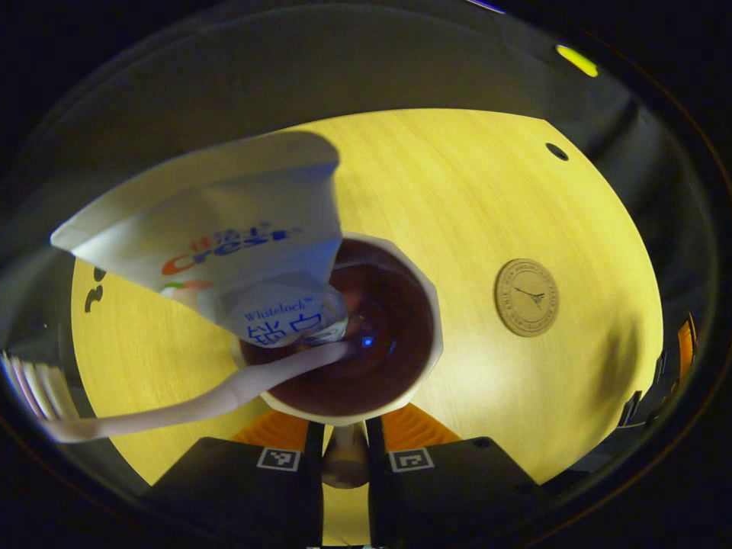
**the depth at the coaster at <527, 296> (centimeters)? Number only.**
22.4

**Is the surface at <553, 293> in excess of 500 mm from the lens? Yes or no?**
no

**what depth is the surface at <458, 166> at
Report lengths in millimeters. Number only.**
279

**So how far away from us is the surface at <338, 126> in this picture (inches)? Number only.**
11.6

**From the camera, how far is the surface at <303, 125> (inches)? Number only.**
11.7

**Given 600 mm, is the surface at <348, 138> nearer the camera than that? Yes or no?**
yes

